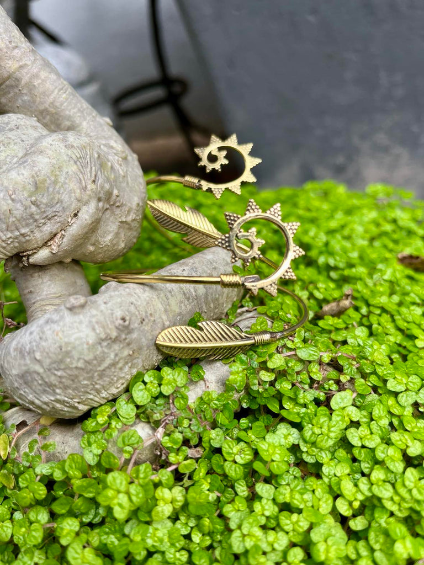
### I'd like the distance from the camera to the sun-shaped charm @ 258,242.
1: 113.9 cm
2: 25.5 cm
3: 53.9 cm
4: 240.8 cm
2

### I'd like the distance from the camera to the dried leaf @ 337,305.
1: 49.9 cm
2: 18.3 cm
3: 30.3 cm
3

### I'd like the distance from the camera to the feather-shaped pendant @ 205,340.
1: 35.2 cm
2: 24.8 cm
2

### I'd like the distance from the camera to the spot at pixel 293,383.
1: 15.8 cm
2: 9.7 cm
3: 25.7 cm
3

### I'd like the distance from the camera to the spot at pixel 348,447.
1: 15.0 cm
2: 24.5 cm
2

